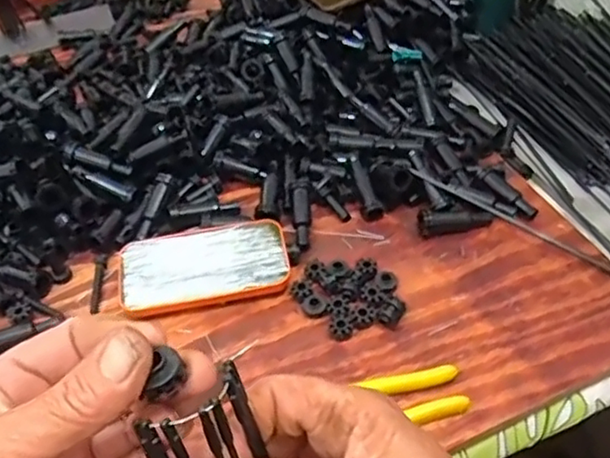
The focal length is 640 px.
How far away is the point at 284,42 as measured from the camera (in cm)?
72.7

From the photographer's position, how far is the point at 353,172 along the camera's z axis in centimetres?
62.7

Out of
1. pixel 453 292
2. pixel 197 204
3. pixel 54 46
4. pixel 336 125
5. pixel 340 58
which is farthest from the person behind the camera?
pixel 54 46

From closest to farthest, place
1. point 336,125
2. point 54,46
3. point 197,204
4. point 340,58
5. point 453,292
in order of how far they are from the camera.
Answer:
point 453,292 → point 197,204 → point 336,125 → point 340,58 → point 54,46

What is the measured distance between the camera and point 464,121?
0.69 meters

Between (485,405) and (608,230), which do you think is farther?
(608,230)

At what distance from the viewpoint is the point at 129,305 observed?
0.53 meters

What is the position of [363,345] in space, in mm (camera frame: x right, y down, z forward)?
(47, 95, 518)

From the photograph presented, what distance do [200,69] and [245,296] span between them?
12.99 inches

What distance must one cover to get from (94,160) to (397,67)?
0.36m

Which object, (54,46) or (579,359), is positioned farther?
(54,46)

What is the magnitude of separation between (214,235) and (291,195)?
0.09 meters

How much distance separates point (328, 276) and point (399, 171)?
12.3 centimetres

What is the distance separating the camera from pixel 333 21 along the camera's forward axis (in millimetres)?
767

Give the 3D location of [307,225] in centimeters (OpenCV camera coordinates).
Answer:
(0.2, -0.3, 59.2)

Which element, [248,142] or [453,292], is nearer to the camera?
[453,292]

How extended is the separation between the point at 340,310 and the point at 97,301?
0.21m

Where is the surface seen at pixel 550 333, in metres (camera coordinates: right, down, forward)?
(0.196, 0.084, 0.512)

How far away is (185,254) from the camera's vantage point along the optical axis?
0.55 meters

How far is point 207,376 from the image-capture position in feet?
0.76

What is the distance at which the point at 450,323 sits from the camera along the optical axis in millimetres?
519

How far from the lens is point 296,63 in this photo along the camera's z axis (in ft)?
2.39

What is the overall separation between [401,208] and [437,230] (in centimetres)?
4.7
